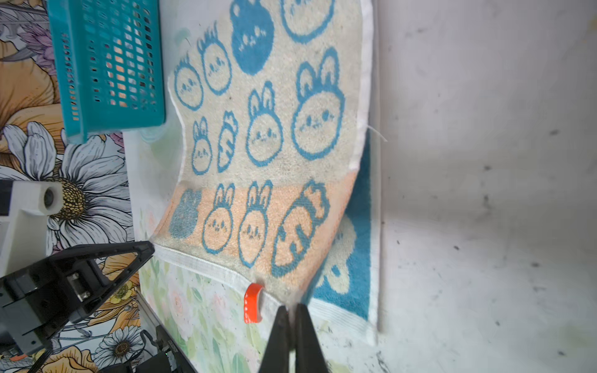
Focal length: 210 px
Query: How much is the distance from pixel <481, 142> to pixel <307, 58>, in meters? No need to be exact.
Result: 0.11
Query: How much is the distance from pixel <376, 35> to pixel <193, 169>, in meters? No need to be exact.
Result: 0.24
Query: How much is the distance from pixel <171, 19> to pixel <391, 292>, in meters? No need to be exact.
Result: 0.41
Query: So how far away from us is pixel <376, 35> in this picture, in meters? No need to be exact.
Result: 0.12
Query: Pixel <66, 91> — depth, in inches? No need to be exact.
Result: 18
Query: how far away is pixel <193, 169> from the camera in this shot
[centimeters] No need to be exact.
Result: 27
